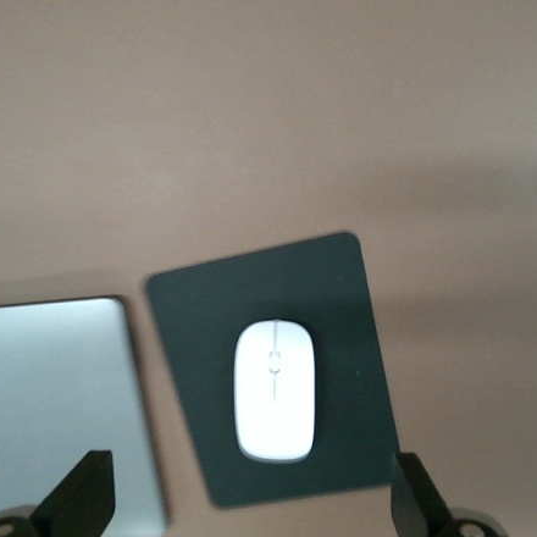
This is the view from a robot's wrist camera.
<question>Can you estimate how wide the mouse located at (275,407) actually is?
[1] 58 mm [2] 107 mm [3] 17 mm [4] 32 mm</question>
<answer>1</answer>
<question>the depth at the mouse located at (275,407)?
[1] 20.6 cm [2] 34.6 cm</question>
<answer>2</answer>
